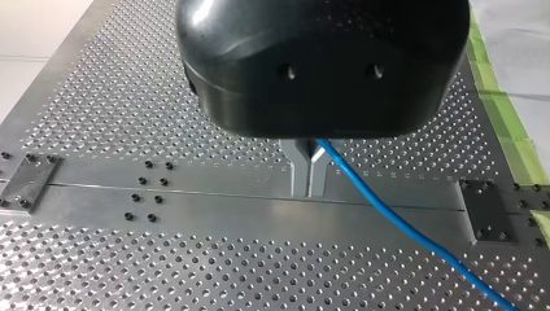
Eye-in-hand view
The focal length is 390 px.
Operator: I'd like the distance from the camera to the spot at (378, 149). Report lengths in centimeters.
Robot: Somewhere near 60.6 centimeters.
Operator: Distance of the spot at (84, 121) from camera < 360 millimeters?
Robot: no
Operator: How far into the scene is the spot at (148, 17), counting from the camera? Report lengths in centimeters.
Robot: Around 84.2 centimeters.
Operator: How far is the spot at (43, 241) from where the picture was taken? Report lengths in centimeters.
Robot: That's 49.1 centimeters.
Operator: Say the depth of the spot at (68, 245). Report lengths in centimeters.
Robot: It's 48.8 centimeters away.
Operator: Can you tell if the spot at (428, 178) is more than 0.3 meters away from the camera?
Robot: yes
